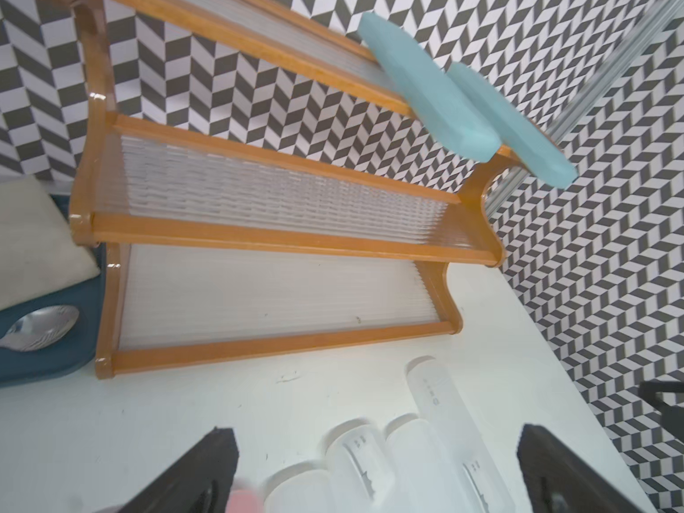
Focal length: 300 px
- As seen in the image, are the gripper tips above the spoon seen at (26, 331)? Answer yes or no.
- No.
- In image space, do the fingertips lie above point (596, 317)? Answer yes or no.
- No.
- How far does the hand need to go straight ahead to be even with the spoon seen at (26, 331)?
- Roughly 6 in.
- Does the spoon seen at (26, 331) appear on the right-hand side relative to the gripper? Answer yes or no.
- No.
